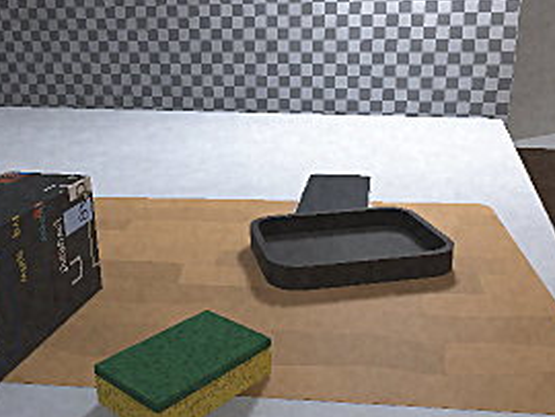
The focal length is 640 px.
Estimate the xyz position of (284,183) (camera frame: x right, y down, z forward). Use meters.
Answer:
(0.008, -0.029, 0.756)

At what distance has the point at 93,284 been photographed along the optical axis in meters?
0.476

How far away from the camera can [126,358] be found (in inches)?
13.80

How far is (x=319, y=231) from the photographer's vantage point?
59.7cm

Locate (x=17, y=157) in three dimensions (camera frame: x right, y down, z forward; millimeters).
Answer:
(-371, -73, 900)

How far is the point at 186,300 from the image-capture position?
0.470 metres

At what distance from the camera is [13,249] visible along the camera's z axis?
0.376m

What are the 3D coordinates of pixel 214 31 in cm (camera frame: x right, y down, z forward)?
(-11.5, -32.4, 117.0)

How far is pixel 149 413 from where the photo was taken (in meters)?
0.317

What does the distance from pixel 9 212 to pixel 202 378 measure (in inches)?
6.28

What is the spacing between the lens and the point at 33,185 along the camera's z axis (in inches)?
17.21

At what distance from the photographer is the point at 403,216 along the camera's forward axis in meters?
0.598

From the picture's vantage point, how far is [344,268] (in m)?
0.486
